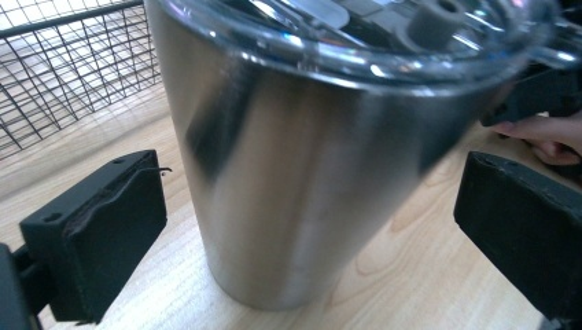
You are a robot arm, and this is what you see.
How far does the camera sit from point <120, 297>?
0.163 m
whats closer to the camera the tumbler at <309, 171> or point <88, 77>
The tumbler at <309, 171>
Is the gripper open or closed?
Open
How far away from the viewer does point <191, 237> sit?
0.189 m
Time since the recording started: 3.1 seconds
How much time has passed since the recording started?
3.1 seconds
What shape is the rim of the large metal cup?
Round
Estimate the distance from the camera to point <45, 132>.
0.221 m
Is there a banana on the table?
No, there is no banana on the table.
